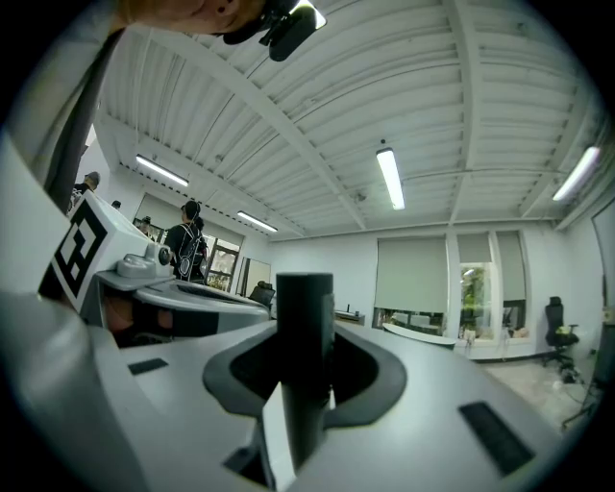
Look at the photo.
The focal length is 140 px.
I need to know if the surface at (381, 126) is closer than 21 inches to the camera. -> No
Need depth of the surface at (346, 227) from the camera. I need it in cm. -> 360.2
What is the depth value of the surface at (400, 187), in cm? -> 163.7
